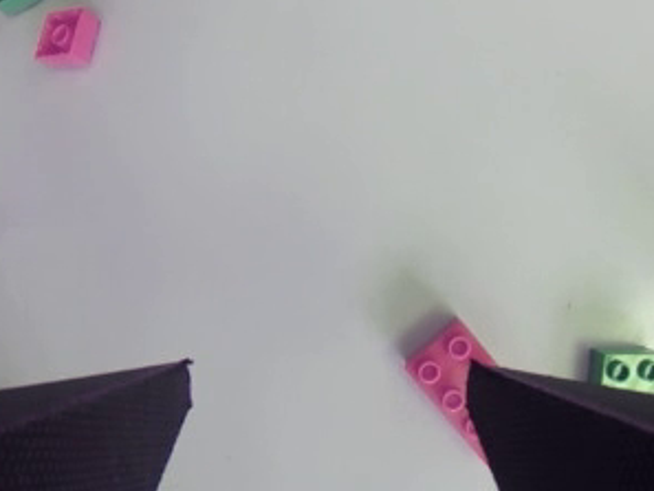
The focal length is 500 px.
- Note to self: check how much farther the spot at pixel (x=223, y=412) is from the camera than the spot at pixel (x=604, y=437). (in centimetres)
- Close to 17.4 cm.
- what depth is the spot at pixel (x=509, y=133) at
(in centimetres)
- It's about 21.8 cm away.
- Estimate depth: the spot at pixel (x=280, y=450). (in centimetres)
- Approximately 23.1 cm.
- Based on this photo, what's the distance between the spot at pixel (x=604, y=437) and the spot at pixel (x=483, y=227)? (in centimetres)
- It's about 16.2 cm.
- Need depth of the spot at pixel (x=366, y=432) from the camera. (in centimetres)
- 22.4 cm, roughly.
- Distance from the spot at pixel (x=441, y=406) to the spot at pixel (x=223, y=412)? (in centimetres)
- 10.8 cm
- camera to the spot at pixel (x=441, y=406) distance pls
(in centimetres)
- 19.8 cm.
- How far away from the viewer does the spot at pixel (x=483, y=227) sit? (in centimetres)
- The depth is 21.9 cm.
